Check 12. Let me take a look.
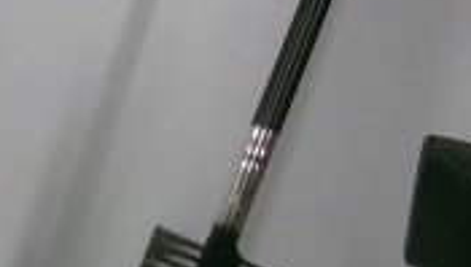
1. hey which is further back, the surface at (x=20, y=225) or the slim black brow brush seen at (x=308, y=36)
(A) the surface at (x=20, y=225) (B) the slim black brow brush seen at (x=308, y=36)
B
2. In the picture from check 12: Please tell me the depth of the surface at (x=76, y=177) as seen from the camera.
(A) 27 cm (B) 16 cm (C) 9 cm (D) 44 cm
B
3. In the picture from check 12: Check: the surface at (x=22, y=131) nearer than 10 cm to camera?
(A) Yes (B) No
B
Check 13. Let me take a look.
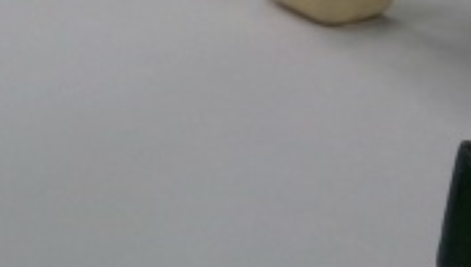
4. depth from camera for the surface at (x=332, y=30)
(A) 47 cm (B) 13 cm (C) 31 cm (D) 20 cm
A
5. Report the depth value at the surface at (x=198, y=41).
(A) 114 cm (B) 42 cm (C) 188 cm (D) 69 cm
B
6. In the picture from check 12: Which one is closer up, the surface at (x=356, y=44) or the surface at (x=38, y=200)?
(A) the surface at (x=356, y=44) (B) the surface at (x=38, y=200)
B
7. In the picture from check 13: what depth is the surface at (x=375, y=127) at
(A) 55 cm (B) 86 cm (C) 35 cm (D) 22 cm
C
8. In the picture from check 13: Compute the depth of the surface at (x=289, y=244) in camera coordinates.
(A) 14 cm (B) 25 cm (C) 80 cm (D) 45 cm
B
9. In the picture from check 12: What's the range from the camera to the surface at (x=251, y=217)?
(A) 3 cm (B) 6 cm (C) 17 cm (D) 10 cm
C
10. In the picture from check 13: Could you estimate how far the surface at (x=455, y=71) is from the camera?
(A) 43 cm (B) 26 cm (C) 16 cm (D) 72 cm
A
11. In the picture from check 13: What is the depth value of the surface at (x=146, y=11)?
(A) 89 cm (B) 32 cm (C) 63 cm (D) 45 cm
D
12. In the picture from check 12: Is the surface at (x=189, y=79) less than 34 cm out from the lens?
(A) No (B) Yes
B
